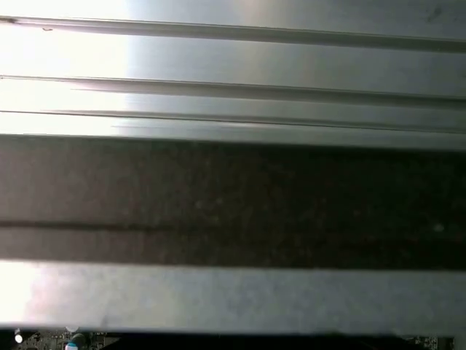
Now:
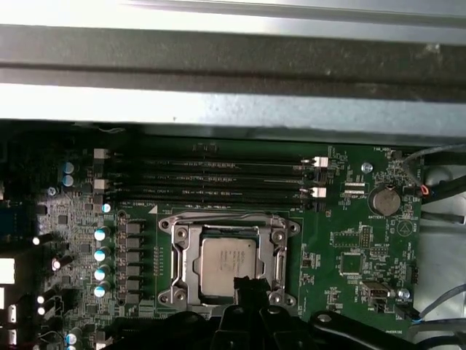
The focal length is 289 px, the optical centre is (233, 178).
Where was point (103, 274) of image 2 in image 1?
[74, 349]
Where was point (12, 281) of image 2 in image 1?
out of view
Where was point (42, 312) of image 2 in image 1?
out of view
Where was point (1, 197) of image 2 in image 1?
out of view
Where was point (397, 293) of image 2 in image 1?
out of view
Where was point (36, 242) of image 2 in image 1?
out of view
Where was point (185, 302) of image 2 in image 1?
out of view
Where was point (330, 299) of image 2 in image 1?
out of view
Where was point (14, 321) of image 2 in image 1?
out of view
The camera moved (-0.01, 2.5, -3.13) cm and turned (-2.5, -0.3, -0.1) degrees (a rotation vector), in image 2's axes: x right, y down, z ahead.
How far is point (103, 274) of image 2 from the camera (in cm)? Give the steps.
Same point in image 1: (74, 349)
Lens distortion: small
With the camera's turn undone = (74, 349) rotated by (2.5, 0.3, 0.1) degrees = (80, 332)
Shift in y = 332 - 274 = 58 px
Pixels from centre = 332 - 178 = 154 px
Depth = (focal length * move down - pixels from centre * move ahead) / shift = (289 * 2.5 - 154 * (-3.13)) / 58 = (722.5 - (-482.02)) / 58 = 1204.52 / 58 = 20.8 cm
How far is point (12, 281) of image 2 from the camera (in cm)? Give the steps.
Same point in image 1: out of view, so can't triangulate
Depth by eye ~ 18.1 cm
